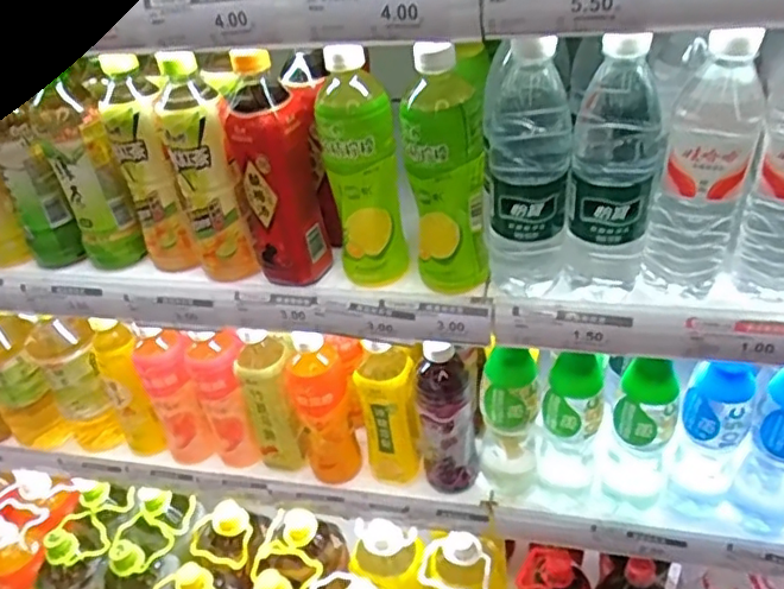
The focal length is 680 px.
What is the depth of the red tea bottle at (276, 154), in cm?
60.9
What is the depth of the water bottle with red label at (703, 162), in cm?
51.3
